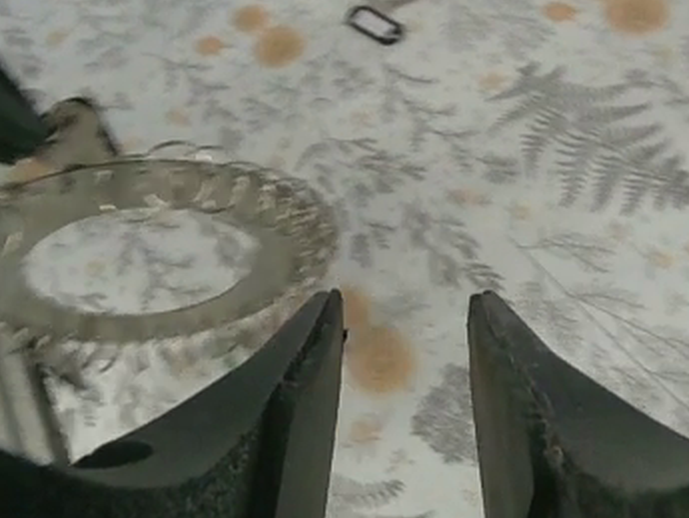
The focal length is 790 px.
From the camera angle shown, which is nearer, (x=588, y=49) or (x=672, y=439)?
(x=672, y=439)

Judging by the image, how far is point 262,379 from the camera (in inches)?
4.00

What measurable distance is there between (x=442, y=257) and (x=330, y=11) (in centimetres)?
23.0

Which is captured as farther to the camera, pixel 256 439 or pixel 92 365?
pixel 92 365

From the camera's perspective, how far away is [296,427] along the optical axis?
95 mm

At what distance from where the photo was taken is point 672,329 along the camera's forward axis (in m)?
0.433

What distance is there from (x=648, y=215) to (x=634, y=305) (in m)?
0.062

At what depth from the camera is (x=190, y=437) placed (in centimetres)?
8.3

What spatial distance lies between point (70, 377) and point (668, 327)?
1.163 feet

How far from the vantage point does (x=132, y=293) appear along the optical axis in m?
0.510

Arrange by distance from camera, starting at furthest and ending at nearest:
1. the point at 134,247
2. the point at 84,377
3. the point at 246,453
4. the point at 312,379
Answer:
the point at 134,247
the point at 84,377
the point at 312,379
the point at 246,453

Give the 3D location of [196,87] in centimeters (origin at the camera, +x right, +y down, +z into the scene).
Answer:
(-10.8, -12.7, 58.1)

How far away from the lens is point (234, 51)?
23.26 inches

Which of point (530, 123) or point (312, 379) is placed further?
point (530, 123)

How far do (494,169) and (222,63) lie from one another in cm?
22.5

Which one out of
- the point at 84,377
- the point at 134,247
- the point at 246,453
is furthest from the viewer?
the point at 134,247

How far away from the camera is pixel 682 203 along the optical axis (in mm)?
467

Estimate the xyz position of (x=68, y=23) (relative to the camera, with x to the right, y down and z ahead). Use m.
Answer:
(-0.222, -0.191, 0.638)

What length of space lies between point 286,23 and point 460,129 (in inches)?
6.70

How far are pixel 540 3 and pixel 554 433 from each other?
0.536m

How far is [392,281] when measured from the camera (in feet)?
1.575

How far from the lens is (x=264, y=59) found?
1.910 ft

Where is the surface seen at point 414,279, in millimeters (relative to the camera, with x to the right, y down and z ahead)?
(43, 12, 478)
